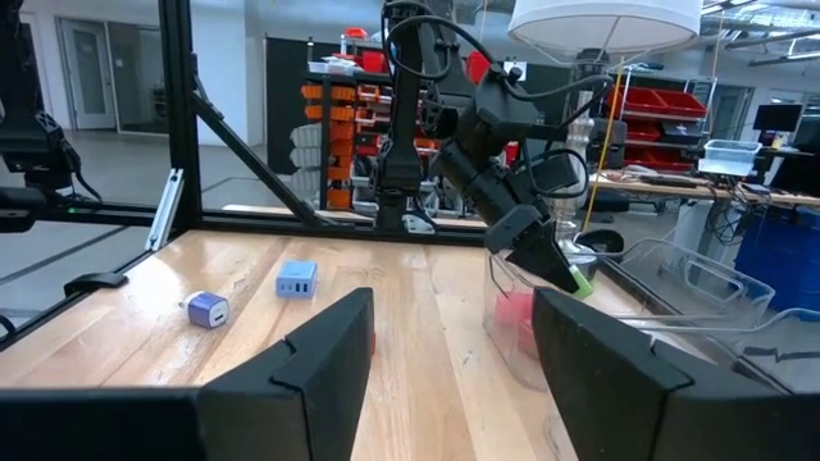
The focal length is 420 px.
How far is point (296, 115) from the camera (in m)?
3.43
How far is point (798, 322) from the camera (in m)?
2.59
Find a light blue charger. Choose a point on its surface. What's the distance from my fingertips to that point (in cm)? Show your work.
Where the fingertips would meet: pixel (452, 302), depth ≈ 10.9 cm
Light blue charger: pixel (297, 275), depth ≈ 52.0 cm
Ahead = object depth − fingertip depth = 52.0 − 10.9 = 41.1 cm
Right of the fingertips ≈ -15.4 cm
Down from the fingertips ≈ 3.6 cm
Straight-line distance = √(ahead² + right² + down²) = √(41.1² + (-15.4)² + 3.6²) = 44.0 cm
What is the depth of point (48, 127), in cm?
66.5
